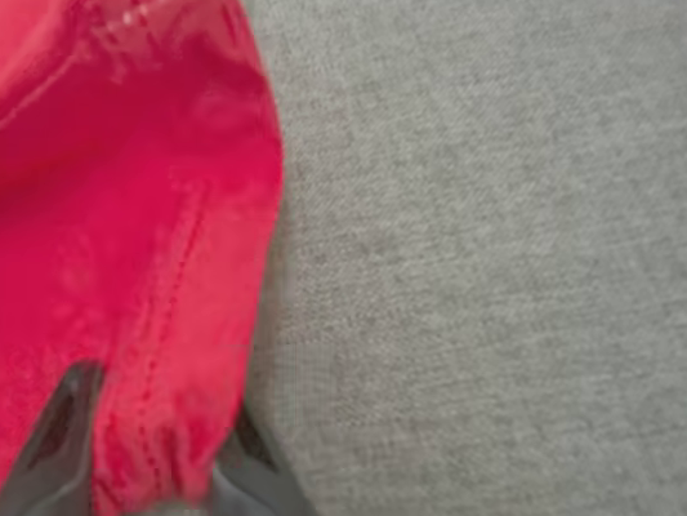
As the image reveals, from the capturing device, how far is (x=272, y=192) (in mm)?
114

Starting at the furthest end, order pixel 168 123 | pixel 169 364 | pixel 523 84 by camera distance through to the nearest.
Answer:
pixel 523 84
pixel 168 123
pixel 169 364

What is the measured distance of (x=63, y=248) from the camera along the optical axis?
10.8cm

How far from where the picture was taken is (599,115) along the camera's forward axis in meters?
0.128

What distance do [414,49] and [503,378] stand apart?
7.1cm

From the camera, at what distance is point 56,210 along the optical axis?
110 millimetres

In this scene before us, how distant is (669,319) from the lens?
0.346 feet

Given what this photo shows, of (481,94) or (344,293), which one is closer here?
(344,293)

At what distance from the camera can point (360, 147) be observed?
0.412 ft

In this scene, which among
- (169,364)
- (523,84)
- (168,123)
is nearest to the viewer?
(169,364)

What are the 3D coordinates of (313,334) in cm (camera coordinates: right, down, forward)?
(-0.5, 1.2, 10.4)

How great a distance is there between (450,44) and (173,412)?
0.093 m

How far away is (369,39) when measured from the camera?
0.143m

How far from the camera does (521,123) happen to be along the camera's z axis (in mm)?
127

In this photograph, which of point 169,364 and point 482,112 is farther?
point 482,112

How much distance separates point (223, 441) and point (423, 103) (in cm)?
7.8

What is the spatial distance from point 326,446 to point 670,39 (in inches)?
3.89

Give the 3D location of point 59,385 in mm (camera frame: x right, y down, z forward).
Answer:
(-42, 18, 87)

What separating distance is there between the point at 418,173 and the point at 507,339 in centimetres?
3.5

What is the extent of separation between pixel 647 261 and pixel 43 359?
0.096 meters

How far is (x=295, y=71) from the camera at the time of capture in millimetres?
139

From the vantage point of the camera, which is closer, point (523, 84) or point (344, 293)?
point (344, 293)

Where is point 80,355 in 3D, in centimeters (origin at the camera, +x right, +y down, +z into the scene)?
(-4.3, 1.5, 9.8)
